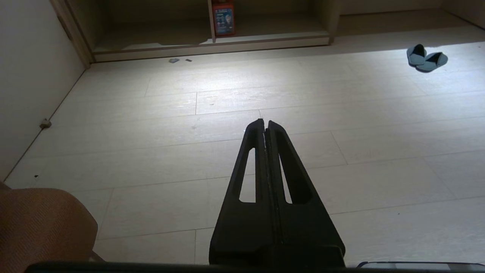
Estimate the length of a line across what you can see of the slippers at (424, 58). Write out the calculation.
Physical size ≈ 21.8 cm
Edges: (406, 52), (441, 65)
Apparent size = √((441 - 406)² + (65 - 52)²) = 37 px
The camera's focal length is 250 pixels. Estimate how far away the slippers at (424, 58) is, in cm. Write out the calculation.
Distance from the camera = focal length × physical size / apparent size = 250 × 21.8 / 37 = 147.3 cm
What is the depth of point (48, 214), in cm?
38.1
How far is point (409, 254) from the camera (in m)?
0.718
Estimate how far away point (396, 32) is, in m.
1.827
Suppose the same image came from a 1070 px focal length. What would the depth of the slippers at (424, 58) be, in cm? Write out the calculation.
Distance from the camera = focal length × physical size / apparent size = 1070 × 21.8 / 37 = 630.4 cm
